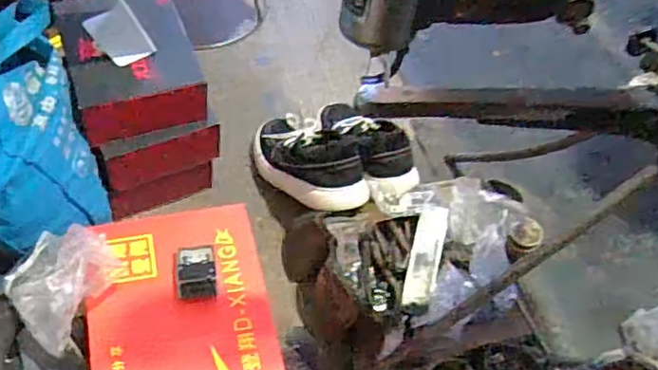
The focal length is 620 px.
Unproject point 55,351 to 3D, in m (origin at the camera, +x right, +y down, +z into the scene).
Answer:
(-0.294, 0.180, 0.628)

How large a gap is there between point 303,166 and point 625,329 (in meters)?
0.48

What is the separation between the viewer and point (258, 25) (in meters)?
1.12

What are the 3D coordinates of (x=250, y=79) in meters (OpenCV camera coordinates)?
(-0.136, -0.181, 1.055)

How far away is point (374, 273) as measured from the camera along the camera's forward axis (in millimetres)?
787

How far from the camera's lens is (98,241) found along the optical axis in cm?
69.1

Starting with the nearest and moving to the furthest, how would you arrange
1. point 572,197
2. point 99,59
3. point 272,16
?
point 99,59 < point 572,197 < point 272,16

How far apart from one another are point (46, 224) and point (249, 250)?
24.9 cm

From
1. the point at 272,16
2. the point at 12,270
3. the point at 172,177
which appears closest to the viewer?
the point at 12,270

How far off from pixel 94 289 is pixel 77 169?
0.536 ft

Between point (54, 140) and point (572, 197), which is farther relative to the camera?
point (572, 197)

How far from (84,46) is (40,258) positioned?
0.894 feet

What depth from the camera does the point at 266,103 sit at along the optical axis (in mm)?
1027

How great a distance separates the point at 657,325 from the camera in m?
0.85

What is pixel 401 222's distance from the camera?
83.7cm

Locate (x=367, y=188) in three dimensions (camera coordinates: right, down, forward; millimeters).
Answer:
(51, 5, 866)

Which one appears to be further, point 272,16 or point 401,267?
point 272,16

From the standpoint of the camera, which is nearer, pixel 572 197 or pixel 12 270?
pixel 12 270

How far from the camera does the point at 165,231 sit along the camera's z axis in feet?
2.46

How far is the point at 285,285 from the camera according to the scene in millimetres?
871

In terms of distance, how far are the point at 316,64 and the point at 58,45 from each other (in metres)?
0.44

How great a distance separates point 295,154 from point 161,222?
234 millimetres

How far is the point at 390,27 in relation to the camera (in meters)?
0.44
